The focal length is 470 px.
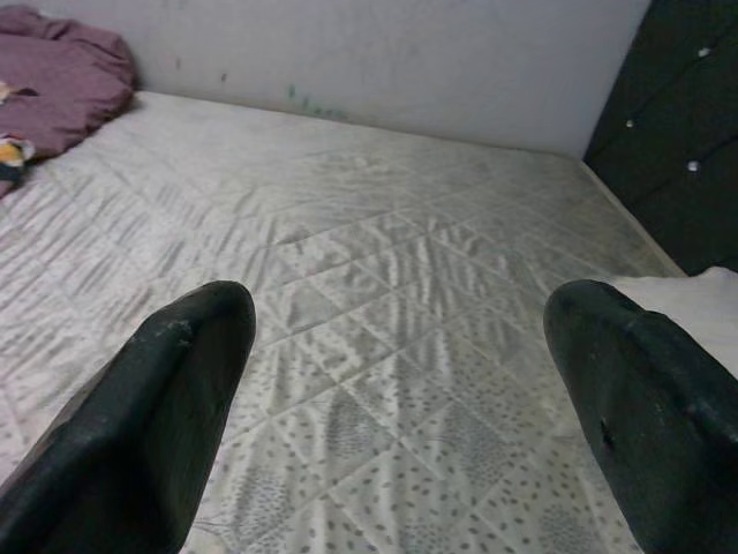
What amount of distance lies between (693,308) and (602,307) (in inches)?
22.84

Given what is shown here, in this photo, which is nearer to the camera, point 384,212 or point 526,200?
point 384,212

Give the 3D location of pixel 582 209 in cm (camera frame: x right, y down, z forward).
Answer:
(47.1, -15.2, 105.0)

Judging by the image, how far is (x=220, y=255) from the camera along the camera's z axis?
2.357ft

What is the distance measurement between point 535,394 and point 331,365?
10.21 inches

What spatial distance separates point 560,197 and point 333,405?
0.803 metres

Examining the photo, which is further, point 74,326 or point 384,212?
point 384,212

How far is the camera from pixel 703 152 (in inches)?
34.51

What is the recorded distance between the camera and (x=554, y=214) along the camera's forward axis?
3.327 feet

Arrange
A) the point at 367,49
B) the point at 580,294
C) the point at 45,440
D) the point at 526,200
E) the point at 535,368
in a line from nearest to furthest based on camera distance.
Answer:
the point at 45,440 < the point at 580,294 < the point at 535,368 < the point at 526,200 < the point at 367,49

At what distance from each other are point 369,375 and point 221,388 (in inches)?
19.56

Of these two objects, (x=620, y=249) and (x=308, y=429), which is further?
(x=620, y=249)

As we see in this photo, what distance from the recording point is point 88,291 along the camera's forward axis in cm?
61.4

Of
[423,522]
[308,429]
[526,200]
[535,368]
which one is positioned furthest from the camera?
[526,200]

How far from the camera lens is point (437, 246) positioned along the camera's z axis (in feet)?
2.758

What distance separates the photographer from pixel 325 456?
477 millimetres

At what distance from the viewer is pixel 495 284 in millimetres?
772

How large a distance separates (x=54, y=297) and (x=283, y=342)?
11.71 inches

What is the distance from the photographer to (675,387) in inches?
2.46

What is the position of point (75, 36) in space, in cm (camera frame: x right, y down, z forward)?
(-71.8, -58.4, 113.8)

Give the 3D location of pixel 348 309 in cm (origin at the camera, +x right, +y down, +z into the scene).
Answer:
(-3.3, 4.6, 66.4)

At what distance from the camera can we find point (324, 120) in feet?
4.148

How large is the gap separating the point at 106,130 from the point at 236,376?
1.111 m
